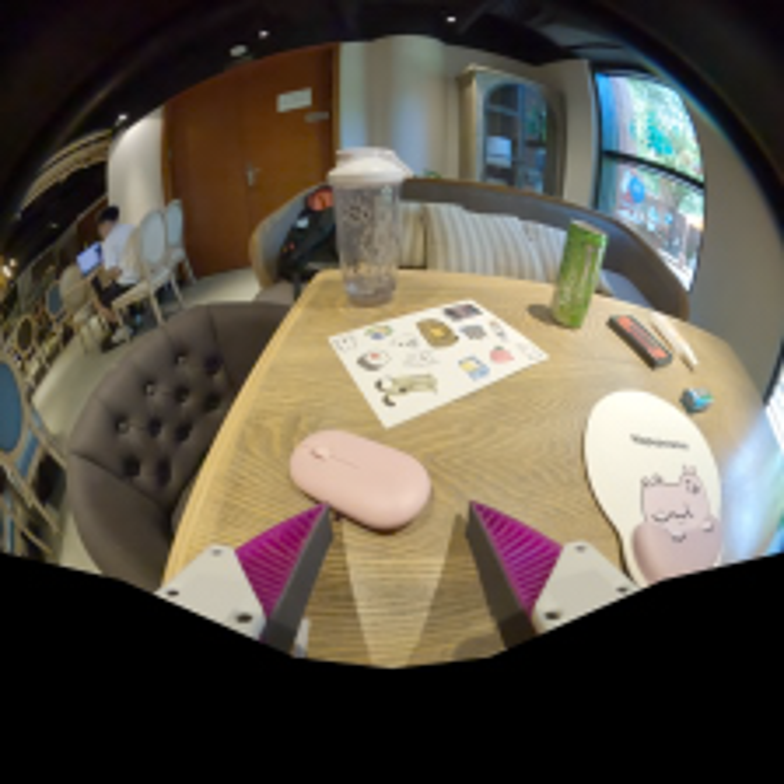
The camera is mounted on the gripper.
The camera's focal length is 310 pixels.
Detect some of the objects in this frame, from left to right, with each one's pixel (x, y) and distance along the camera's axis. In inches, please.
- black backpack: [309, 243]; 39.6 in
- clear plastic tumbler: [365, 183]; 11.2 in
- pink computer mouse: [383, 488]; 7.3 in
- sticker sheet: [407, 365]; 12.4 in
- striped cushion: [411, 215]; 45.0 in
- striped cushion: [456, 239]; 39.5 in
- green can: [586, 243]; 11.4 in

